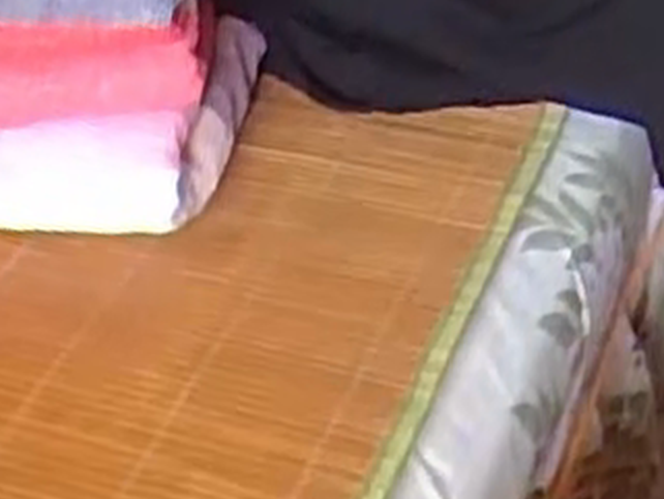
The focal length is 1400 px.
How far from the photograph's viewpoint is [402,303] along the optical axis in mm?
588

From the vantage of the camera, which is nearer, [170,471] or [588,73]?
[170,471]

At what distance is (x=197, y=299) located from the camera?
0.589m

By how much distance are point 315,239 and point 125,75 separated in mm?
111

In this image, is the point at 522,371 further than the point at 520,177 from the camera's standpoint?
No

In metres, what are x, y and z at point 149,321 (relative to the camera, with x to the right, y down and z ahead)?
(-0.075, 0.030, 0.580)

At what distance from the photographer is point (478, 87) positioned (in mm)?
697

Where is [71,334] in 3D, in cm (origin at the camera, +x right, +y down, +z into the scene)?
(-10.8, 3.5, 58.1)

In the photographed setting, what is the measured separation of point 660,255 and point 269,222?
26.7 cm

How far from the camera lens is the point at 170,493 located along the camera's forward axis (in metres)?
0.518

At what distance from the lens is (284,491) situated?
51.5cm

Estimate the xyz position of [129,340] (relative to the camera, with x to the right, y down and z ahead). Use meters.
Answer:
(-0.083, 0.037, 0.575)

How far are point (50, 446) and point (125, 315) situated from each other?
7.0 cm

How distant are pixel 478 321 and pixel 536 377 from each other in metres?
0.035

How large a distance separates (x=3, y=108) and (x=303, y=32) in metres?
0.163

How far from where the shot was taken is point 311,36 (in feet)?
2.251

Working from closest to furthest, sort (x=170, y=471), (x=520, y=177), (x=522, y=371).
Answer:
1. (x=170, y=471)
2. (x=522, y=371)
3. (x=520, y=177)

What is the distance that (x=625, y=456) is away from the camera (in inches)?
30.35

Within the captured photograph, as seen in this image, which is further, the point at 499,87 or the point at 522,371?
the point at 499,87

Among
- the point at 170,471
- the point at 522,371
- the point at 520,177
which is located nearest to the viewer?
the point at 170,471

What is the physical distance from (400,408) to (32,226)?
0.636ft

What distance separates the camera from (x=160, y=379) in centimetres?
55.7

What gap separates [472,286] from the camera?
1.954 ft
